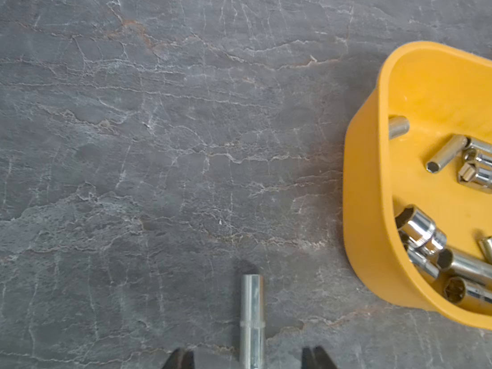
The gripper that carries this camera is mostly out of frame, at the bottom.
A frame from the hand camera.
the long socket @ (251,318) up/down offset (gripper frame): 5 centimeters down
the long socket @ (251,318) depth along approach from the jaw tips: 6 centimeters
